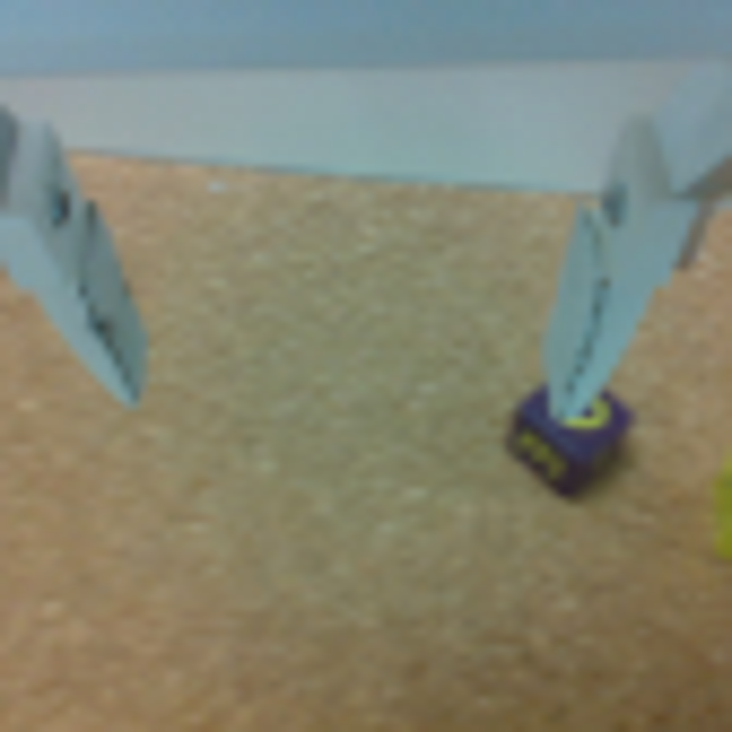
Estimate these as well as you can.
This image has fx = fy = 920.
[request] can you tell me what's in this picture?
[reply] a blurry view of two pale gripper fingers over a speckled tan surface, with a small purple block with yellow markings by the right finger and a bit of something yellow-green at the right edge.
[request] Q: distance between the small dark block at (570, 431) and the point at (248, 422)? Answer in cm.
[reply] 13.6 cm
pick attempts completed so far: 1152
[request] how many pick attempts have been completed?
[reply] 1152 pick attempts
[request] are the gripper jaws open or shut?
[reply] open
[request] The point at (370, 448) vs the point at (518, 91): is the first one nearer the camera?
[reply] Yes
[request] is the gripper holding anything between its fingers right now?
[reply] no, nothing between them
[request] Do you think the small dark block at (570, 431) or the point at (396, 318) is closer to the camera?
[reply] The small dark block at (570, 431)
